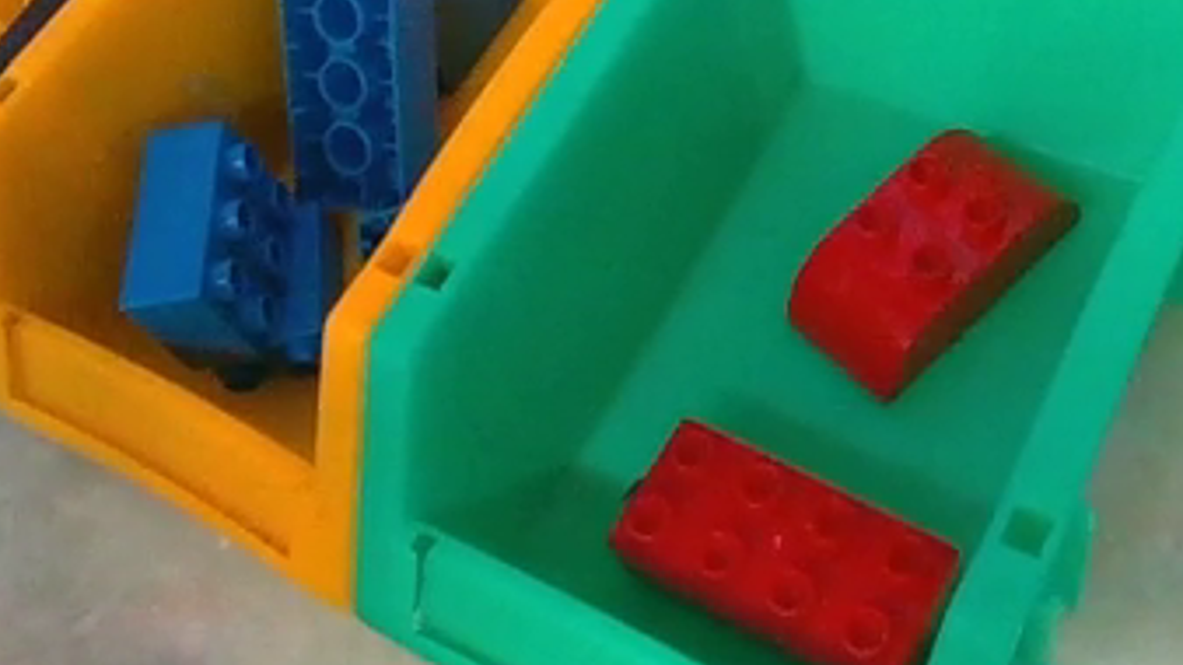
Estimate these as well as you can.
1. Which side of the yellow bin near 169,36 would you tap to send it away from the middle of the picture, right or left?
right
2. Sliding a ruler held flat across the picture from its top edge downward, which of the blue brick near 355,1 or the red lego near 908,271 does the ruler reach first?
the blue brick
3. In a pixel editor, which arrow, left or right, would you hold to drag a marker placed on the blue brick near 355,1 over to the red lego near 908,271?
right
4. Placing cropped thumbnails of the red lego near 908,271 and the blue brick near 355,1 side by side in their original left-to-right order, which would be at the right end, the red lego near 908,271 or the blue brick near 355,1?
the red lego
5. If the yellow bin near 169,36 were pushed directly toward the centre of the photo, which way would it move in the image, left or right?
right
